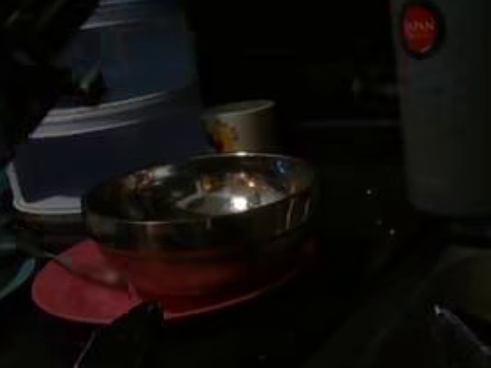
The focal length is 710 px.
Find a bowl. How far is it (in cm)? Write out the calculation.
Position in the image: (208, 224)
Endpoints: (91, 236), (312, 214)
Size in pixels = sqrt((312 - 91)^2 + (236 - 214)^2) = 222 px
Actual size ≈ 14.7 cm
Depth = focal length * actual size / size in pixels = 710 * 14.7 / 222 = 47.0 cm
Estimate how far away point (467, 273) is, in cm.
58.9
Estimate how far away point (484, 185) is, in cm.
58.1
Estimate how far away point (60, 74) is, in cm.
31.8
